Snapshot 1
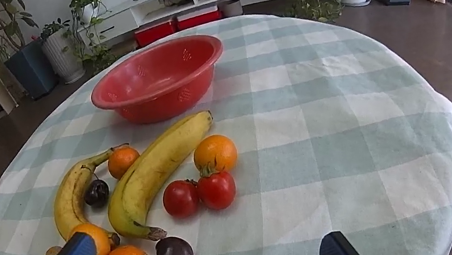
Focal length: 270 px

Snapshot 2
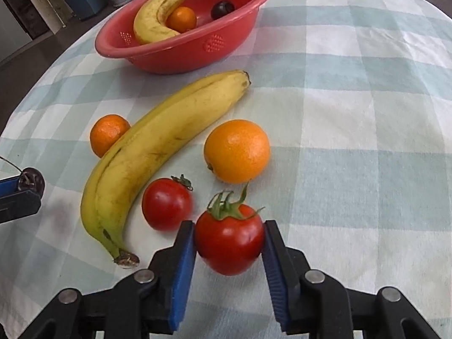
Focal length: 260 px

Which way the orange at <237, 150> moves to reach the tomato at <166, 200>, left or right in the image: left.
